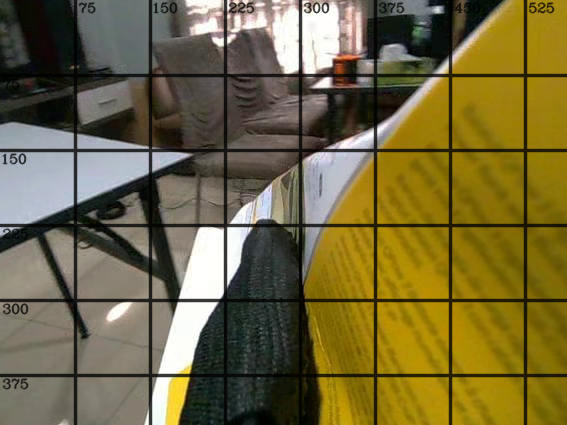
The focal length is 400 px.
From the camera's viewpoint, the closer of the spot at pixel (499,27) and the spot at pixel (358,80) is the spot at pixel (499,27).
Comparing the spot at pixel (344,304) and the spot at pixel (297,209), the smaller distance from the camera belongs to the spot at pixel (344,304).
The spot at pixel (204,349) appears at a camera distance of 6.4 cm.
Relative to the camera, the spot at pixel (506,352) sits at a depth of 5.6 cm.
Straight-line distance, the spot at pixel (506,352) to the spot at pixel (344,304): 2.3 cm.
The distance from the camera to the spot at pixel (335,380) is 6.9 cm.
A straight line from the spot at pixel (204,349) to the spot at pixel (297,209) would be 4.3 cm long.
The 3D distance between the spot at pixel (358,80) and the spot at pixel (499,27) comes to 121.7 cm.
